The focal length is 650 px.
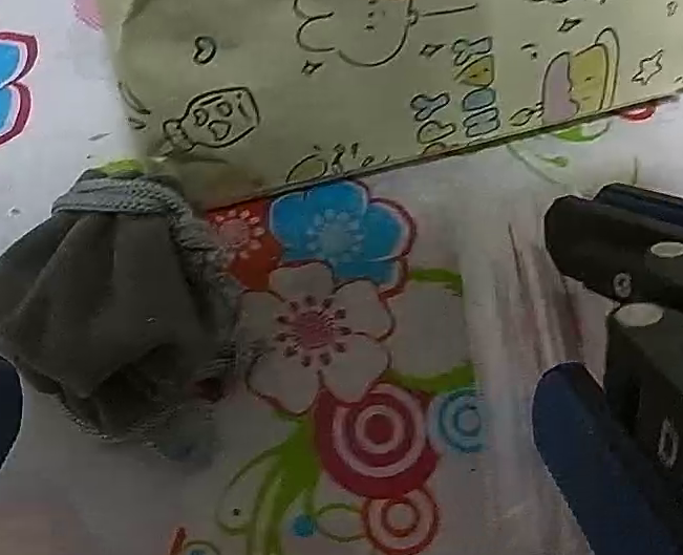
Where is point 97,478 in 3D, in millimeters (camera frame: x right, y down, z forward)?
(-55, 48, 138)

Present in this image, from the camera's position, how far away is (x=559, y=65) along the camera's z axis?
175 millimetres

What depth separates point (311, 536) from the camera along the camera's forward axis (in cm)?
13.3

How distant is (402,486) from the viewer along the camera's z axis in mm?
141

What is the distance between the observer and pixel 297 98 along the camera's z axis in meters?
0.152

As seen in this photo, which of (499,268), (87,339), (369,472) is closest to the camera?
(87,339)

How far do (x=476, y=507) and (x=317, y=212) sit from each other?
93 mm

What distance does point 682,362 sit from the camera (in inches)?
2.85

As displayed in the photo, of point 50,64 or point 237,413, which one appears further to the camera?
point 50,64

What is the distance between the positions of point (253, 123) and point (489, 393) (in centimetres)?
8.8

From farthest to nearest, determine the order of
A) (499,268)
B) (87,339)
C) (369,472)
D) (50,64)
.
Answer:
(50,64)
(499,268)
(369,472)
(87,339)

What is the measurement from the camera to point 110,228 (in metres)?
0.136

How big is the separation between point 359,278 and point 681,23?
0.134 m

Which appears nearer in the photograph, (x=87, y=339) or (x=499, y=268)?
(x=87, y=339)

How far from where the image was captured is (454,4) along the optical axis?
0.142m

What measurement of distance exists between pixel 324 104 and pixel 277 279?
0.157 feet

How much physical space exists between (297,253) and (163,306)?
58 mm

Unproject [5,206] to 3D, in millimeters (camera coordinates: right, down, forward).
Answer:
(-105, -20, 183)

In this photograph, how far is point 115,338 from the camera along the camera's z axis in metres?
0.121

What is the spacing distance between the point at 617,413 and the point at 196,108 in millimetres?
113

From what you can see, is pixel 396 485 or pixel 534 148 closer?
pixel 396 485

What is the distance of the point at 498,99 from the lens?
17.7cm

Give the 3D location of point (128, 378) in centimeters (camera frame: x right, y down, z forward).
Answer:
(-4.2, 2.1, 12.4)
